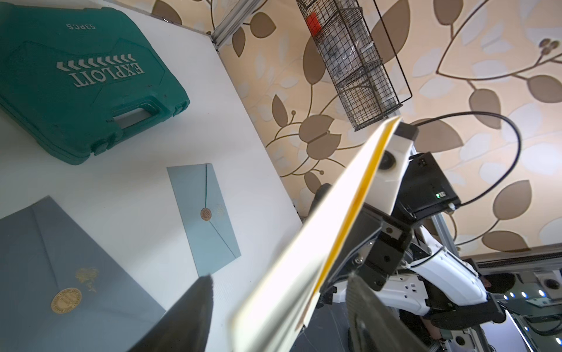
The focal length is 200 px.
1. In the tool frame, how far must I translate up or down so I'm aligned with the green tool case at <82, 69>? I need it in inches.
3.5 inches up
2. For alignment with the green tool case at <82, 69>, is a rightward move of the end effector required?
no
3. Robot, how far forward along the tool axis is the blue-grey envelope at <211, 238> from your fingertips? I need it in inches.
10.0 inches
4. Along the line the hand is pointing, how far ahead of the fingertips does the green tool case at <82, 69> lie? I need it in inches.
10.3 inches
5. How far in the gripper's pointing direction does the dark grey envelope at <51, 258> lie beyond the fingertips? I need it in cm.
10.9 centimetres
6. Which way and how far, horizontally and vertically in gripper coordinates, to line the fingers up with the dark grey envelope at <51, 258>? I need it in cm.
28.0 centimetres to the left; 10.5 centimetres down
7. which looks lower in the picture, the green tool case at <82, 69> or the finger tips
the finger tips
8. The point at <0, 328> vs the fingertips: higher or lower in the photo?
lower
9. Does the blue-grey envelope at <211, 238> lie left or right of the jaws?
left
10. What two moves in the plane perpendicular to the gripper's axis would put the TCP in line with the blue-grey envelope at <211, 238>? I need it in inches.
5.8 inches to the left; 8.4 inches down
